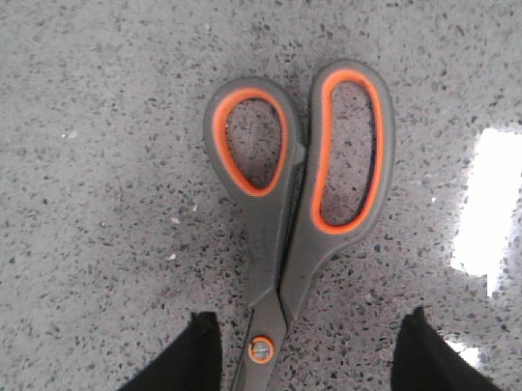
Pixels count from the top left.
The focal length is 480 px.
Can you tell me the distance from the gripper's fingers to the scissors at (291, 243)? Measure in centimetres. Around 8.0 cm
